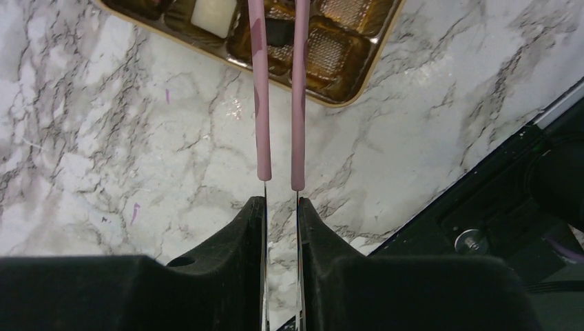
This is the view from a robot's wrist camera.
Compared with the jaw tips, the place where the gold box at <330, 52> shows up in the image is higher.
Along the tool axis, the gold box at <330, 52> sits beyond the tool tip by 13 cm.
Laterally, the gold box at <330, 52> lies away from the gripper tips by 3 cm to the right.
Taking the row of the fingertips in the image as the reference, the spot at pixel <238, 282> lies below it.
